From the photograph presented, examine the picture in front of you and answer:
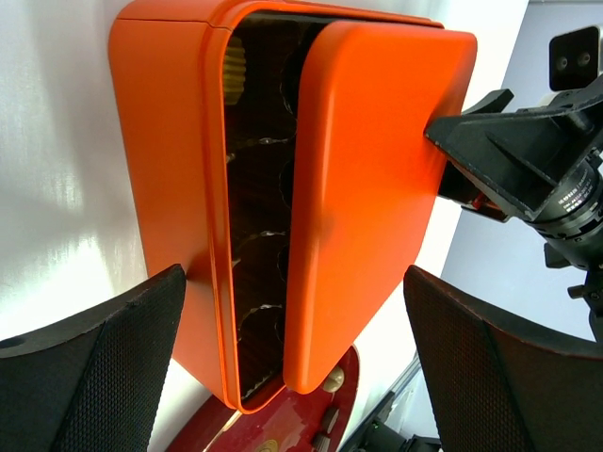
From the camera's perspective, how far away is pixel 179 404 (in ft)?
0.744

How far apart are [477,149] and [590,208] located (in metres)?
0.118

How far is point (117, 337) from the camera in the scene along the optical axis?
89 mm

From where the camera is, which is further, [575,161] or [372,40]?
[575,161]

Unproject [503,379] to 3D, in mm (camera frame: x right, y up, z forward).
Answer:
(42, -32, 76)

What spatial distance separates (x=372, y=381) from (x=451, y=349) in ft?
1.739

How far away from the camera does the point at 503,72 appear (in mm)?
610

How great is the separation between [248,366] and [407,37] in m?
0.159

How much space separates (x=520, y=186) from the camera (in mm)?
215

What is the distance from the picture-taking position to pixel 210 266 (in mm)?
127

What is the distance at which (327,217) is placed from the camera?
0.133 m

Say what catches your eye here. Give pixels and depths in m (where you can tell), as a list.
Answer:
- box [165, 141]: 0.122 m
- lid [368, 188]

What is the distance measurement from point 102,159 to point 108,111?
0.73 inches

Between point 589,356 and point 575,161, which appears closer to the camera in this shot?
point 589,356

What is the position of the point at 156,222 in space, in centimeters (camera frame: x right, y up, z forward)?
(-5.8, 0.2, 14.8)

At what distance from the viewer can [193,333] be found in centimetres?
15.7

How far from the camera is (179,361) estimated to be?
0.592 ft

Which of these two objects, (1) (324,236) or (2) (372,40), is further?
(1) (324,236)
